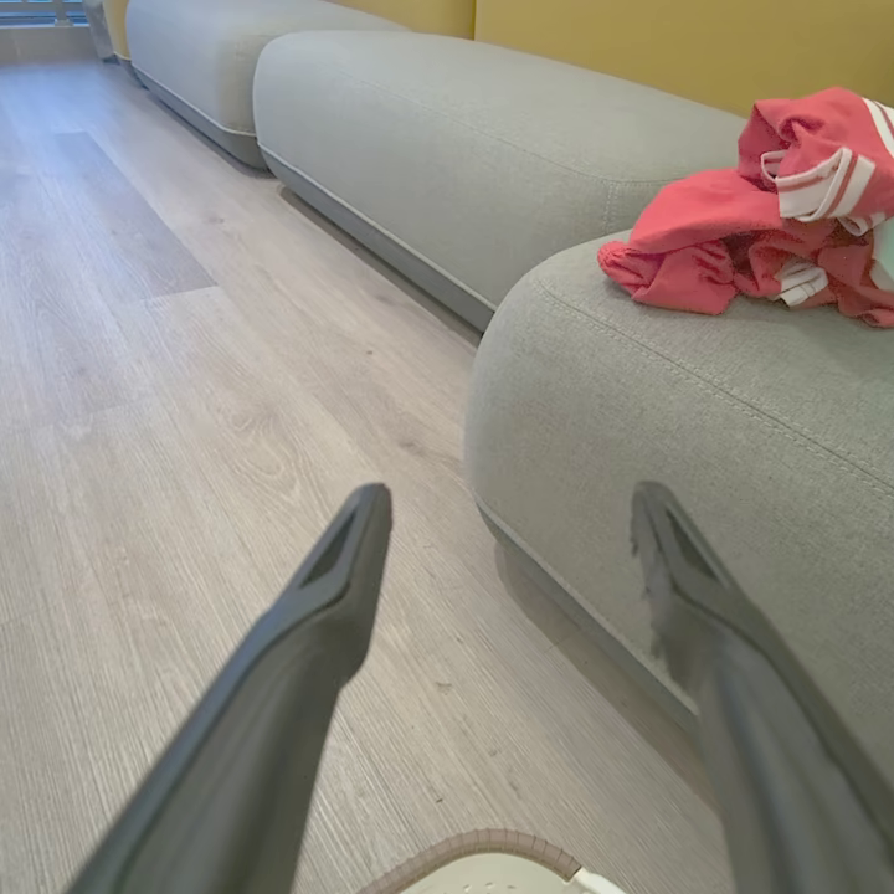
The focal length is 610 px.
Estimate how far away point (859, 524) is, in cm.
32.0
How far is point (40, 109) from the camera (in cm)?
193.9
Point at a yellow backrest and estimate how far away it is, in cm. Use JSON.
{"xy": [733, 51], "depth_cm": 109.5}
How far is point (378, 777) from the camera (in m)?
0.493
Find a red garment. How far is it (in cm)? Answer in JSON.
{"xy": [710, 250], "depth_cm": 40.8}
